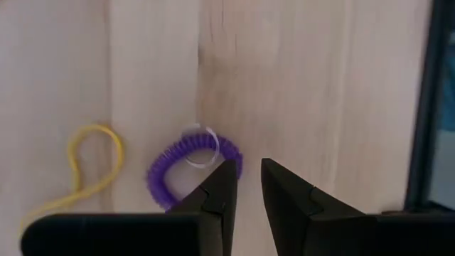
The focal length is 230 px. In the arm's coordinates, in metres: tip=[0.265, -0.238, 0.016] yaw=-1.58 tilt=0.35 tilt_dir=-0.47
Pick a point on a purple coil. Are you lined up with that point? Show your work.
Purple coil: pixel (195, 142)
Where the gripper would land: (238, 160)
Error right in the image ≈ -0.026 m
Error up in the image ≈ 0.012 m
Image right, in the arm's axes = (cos(yaw), sin(yaw)) = (cos(-1.58), sin(-1.58)) = (-0.009, -1.000)
Image up, in the arm's axes = (-sin(yaw), cos(yaw)) = (1.000, -0.009)
Move = error right × image right + error up × image up = -0.026 × (-0.009, -1.000) + 0.012 × (1.000, -0.009) = (0.012, 0.026) m
Target = tip + move = (0.265, -0.238) + (0.012, 0.026) = (0.277, -0.212) m
Distance to move = √(0.012² + 0.026²) = 0.029 m
Lined up (within 0.02 m)? 0.029 ≥ 0.02, so no
